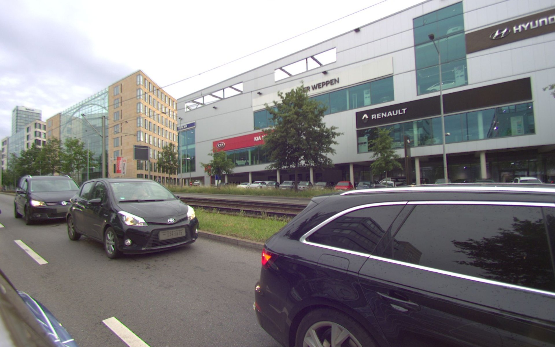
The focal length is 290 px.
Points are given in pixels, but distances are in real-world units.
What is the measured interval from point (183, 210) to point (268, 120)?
25235 millimetres

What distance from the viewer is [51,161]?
247 feet

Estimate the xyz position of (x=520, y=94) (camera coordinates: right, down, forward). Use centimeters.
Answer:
(2276, -702, 2652)

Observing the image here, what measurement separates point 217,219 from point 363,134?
3860cm

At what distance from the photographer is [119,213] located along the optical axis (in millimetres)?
5298

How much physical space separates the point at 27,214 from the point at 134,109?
70312mm

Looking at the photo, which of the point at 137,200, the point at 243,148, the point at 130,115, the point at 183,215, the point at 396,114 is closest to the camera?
the point at 183,215

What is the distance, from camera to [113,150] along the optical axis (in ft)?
257

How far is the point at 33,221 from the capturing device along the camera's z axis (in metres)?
9.30

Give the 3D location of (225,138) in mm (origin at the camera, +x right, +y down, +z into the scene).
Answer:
(-8595, -6049, 52033)

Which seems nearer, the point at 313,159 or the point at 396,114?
the point at 313,159

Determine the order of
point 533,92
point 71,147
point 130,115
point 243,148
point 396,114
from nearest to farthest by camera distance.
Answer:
1. point 533,92
2. point 396,114
3. point 243,148
4. point 71,147
5. point 130,115

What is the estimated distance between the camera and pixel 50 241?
7061 millimetres

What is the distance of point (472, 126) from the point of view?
28946mm

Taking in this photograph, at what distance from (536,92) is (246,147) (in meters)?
36.1

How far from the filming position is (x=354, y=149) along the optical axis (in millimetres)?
36586

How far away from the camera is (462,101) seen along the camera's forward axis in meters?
29.4

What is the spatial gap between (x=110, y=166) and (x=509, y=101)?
77.2 meters

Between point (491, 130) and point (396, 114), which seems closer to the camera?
point (491, 130)

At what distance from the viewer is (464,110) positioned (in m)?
29.2

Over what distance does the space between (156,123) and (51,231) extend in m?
77.5

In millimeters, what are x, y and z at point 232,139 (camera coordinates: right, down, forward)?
(-7155, -5559, 50591)

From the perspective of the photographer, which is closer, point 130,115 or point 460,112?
point 460,112
